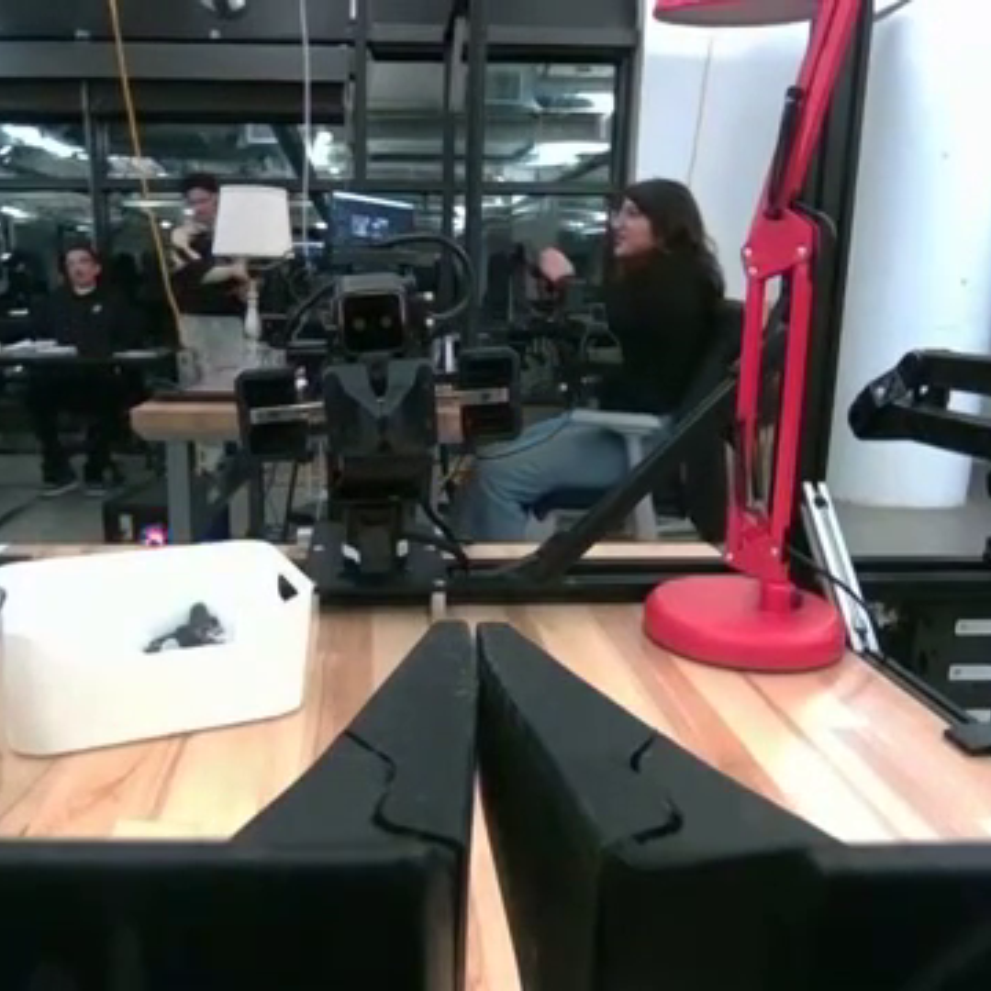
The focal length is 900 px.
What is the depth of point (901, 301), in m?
4.114
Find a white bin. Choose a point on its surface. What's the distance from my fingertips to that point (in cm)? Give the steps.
Where the fingertips would meet: at (476, 660), depth ~ 11.0 cm
White bin: at (97, 692), depth ~ 51.3 cm
Forward = object depth - fingertip depth = 51.3 - 11.0 = 40.3 cm
Right of the fingertips ~ -18.1 cm
Down from the fingertips ~ 8.9 cm
Total distance = sqrt(forward**2 + right**2 + down**2) = sqrt(40.3**2 + (-18.1)**2 + 8.9**2) = 45.1 cm
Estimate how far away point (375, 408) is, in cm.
57.5
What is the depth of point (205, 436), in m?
2.059
